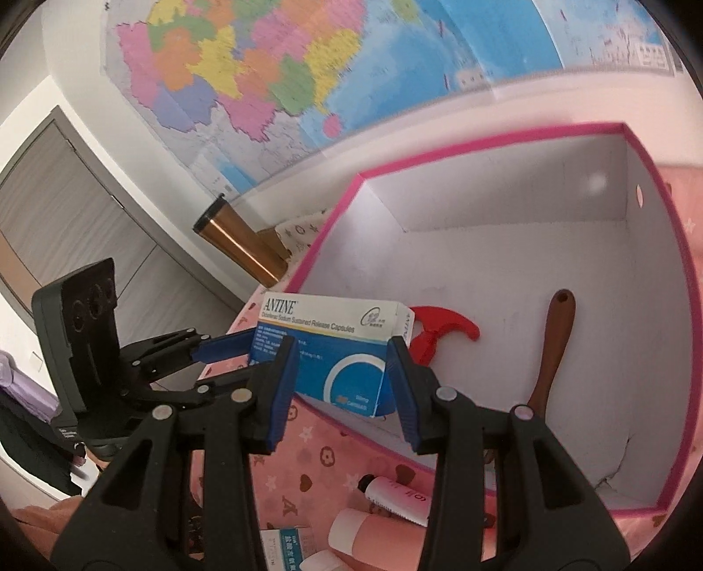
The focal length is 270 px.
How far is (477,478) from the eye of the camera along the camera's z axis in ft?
0.14

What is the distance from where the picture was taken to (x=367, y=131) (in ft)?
0.95

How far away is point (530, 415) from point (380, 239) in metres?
0.28

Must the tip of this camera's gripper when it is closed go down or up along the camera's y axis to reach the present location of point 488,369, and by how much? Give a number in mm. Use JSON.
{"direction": "down", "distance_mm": 38}

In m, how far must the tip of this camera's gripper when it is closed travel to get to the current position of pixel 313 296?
0.05

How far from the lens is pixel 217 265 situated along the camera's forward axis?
1376 millimetres

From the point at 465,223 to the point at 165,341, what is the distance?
0.32m

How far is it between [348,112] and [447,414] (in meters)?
0.31

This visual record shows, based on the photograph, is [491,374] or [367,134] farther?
[367,134]

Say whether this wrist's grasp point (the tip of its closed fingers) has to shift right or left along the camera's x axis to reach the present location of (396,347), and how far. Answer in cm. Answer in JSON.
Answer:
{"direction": "right", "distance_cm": 2.1}

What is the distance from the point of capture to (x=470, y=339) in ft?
0.69

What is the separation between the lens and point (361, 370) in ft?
0.42

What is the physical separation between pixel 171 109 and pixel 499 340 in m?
0.68

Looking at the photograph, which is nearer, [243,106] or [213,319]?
[243,106]

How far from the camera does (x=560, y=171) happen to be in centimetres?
16.2

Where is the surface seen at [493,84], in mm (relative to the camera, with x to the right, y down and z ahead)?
(135, -169, 166)

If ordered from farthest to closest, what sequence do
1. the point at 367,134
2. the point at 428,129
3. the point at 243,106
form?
1. the point at 243,106
2. the point at 367,134
3. the point at 428,129

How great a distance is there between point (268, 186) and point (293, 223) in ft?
0.30

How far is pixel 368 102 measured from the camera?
0.25m

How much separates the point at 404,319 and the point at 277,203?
46.2 centimetres

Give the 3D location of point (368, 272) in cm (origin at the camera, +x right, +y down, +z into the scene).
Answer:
(3.2, -0.3, 31.3)

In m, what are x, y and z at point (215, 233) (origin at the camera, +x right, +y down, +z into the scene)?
(-0.221, -0.075, 0.439)

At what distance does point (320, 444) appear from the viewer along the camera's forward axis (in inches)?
9.18

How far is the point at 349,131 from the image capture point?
300 millimetres

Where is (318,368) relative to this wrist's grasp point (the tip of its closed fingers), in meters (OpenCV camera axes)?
(-0.013, 0.014, 0.012)

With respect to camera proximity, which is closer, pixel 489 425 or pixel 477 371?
pixel 489 425

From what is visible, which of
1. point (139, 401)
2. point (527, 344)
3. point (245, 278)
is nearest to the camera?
point (139, 401)
